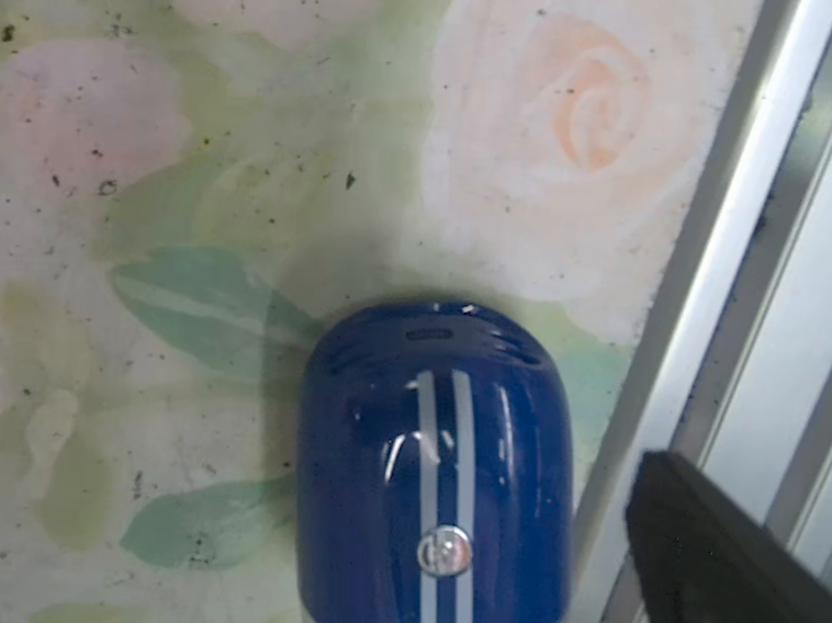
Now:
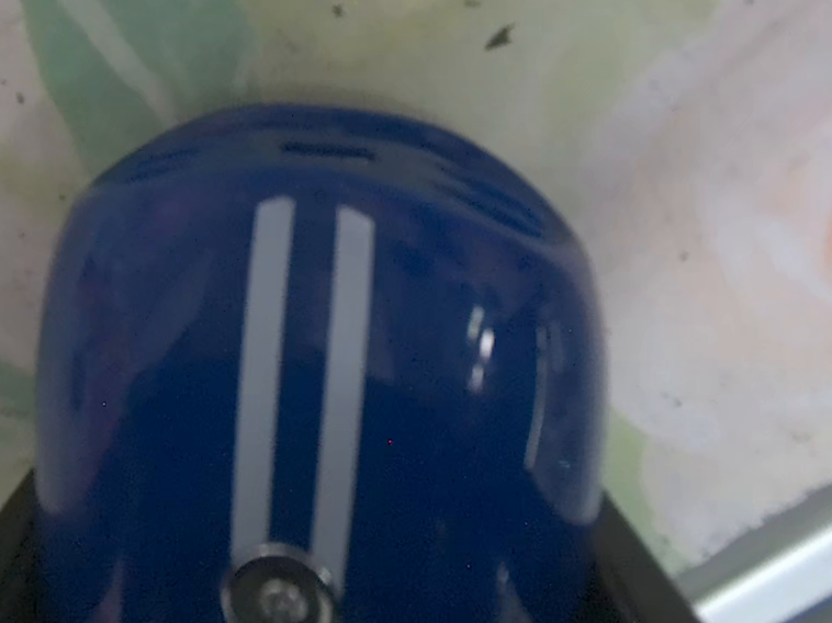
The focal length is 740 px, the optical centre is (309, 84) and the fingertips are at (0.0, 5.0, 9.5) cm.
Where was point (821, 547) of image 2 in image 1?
[699, 289]
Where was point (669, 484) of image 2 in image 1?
[590, 316]
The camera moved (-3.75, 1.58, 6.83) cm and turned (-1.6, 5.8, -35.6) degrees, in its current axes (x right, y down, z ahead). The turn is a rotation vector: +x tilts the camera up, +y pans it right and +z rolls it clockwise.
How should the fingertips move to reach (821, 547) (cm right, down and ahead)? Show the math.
Same point in image 1: (699, 289)
Lens distortion: small
Corrected for the turn = (699, 289) rotated by (1.6, -5.8, 35.6) degrees = (435, 419)
Parallax in x = 435 - 821 = -386 px
Pixels from centre = 435 - 309 = 126 px
Depth = (focal length · move right - pixels from centre · move ahead) / parallax = (740 · (-3.75) - 126 · 6.83) / (-386) = (-2775 - 860.58) / (-386) = -3635.58 / (-386) = 9.4 cm
Right of the camera ≈ 6.5 cm
Down from the camera ≈ 5.5 cm
Offset = (right, down, depth) - fingertips = (6.5, 5.5, 9.4) - (0.0, 5.0, 9.5) = (6.5, 0.5, -0.1) cm
If I closed now, would that point be between the fingertips? no
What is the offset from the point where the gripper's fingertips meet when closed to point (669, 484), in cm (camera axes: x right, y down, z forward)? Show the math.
Same point in image 1: (590, 316)
Lens distortion: small
Corrected for the turn = (590, 316) rotated by (1.6, -5.8, 35.6) degrees = (336, 384)
Parallax in x = 336 - 669 = -333 px
Pixels from centre = 336 - 309 = 27 px
Depth = (focal length · move right - pixels from centre · move ahead) / parallax = (740 · (-3.75) - 27 · 6.83) / (-333) = (-2775 - 184.41) / (-333) = -2959.41 / (-333) = 8.9 cm
Right of the camera ≈ 4.3 cm
Down from the camera ≈ 4.5 cm
Offset = (right, down, depth) - fingertips = (4.3, 4.5, 8.9) - (0.0, 5.0, 9.5) = (4.3, -0.5, -0.6) cm
If I closed now, would that point be between the fingertips? maybe
